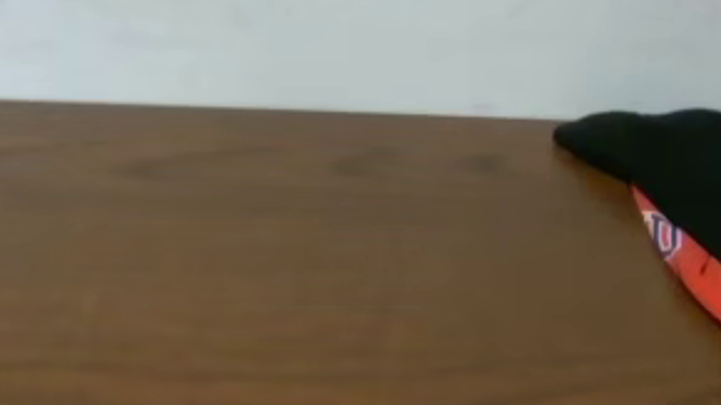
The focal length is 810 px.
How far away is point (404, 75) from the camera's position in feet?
1.962

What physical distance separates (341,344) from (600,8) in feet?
1.085

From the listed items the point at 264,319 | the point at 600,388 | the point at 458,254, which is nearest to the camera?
the point at 600,388

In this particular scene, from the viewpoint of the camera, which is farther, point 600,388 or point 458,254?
point 458,254

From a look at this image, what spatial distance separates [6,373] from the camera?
14.15 inches

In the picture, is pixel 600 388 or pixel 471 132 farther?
pixel 471 132

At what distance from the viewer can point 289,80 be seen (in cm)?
60.2

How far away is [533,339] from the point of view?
383 millimetres

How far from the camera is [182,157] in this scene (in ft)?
1.795

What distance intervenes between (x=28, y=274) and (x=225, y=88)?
0.231m

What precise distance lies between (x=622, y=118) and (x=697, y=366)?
9.46 inches

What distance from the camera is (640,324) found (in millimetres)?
393

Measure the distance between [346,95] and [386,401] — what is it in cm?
31.1

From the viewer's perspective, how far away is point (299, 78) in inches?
23.71

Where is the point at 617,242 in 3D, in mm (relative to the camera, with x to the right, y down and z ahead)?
(152, 23, 463)

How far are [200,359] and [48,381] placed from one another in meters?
0.064

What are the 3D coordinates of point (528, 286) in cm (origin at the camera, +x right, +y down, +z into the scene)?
(8.9, 4.5, 42.1)

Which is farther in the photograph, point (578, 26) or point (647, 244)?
point (578, 26)

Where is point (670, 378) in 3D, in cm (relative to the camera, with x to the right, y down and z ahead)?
(14.2, 8.1, 35.8)

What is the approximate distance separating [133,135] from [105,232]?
0.132 metres

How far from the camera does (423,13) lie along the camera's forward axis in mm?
573

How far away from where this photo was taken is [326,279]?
1.396 feet

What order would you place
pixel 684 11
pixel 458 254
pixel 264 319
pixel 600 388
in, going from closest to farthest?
pixel 600 388, pixel 264 319, pixel 458 254, pixel 684 11
